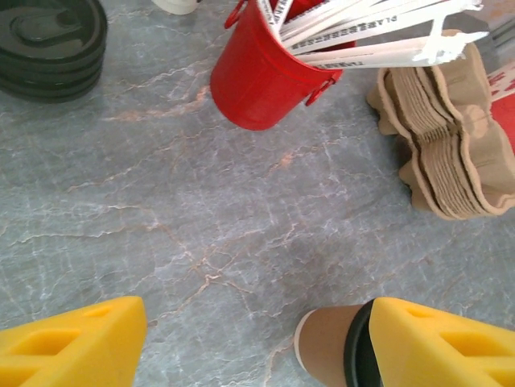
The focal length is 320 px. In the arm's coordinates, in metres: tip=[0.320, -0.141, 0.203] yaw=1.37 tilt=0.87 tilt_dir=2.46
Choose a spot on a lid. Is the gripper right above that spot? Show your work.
Lid: pixel (360, 363)
Spot straight below the gripper: (149, 298)
Offset right in the image ≈ 0.120 m
Offset up in the image ≈ -0.042 m
Image right, in the arm's axes = (cos(yaw), sin(yaw)) = (cos(1.37), sin(1.37)) = (0.199, 0.980)
Image up, in the arm's axes = (-sin(yaw), cos(yaw)) = (-0.980, 0.199)
Move = offset right × image right + offset up × image up = 0.120 × (0.199, 0.980) + (-0.042) × (-0.980, 0.199) = (0.065, 0.109) m
New position = tip + move = (0.320, -0.141) + (0.065, 0.109) = (0.385, -0.032) m
Distance to move = √(0.065² + 0.109²) = 0.127 m
Lined up (within 0.02 m)? 0.127 ≥ 0.02, so no
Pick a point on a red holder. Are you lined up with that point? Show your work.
Red holder: pixel (260, 81)
Spot straight below the gripper: (149, 298)
Offset right in the image ≈ 0.064 m
Offset up in the image ≈ 0.175 m
Image right, in the arm's axes = (cos(yaw), sin(yaw)) = (cos(1.37), sin(1.37)) = (0.199, 0.980)
Image up, in the arm's axes = (-sin(yaw), cos(yaw)) = (-0.980, 0.199)
Move = offset right × image right + offset up × image up = 0.064 × (0.199, 0.980) + 0.175 × (-0.980, 0.199) = (-0.159, 0.098) m
New position = tip + move = (0.320, -0.141) + (-0.159, 0.098) = (0.161, -0.043) m
Distance to move = √((-0.159)² + 0.098²) = 0.187 m
Lined up (within 0.02 m)? 0.187 ≥ 0.02, so no
